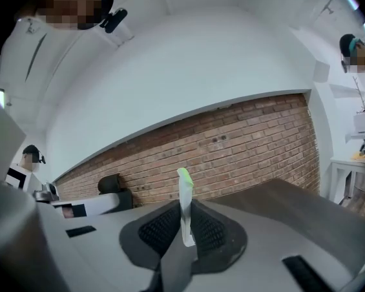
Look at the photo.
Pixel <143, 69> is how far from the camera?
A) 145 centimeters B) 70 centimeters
B

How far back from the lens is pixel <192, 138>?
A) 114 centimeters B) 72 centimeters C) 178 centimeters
B

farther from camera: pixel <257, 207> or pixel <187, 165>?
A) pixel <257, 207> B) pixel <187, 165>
B

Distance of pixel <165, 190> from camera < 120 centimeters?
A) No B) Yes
B

